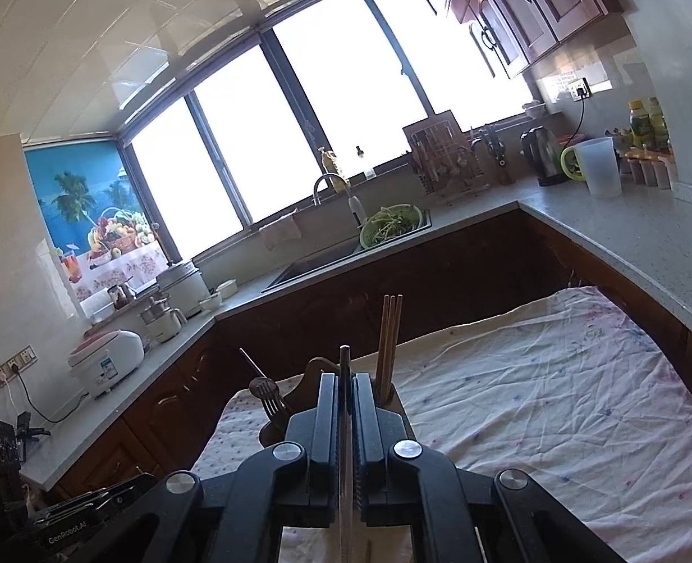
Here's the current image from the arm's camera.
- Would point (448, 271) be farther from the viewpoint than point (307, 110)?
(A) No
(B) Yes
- (A) No
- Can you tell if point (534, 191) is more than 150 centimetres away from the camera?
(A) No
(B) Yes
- (A) No
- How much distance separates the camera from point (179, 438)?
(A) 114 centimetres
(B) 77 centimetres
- (A) 114 centimetres
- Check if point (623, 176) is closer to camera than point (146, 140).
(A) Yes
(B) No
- (A) Yes
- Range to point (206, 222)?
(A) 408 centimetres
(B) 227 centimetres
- (B) 227 centimetres
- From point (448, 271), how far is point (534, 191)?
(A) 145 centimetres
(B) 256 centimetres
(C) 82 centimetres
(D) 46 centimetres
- (D) 46 centimetres
